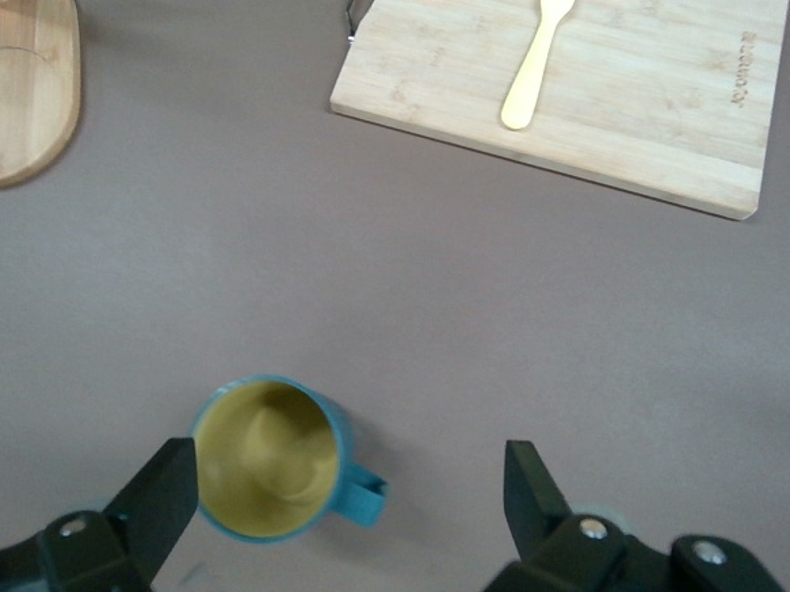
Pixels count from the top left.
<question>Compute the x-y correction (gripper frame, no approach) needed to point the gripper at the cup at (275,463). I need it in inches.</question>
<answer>left by 2.5, down by 3.3</answer>
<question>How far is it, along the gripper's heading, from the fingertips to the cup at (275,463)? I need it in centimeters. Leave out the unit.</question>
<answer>18.5</answer>
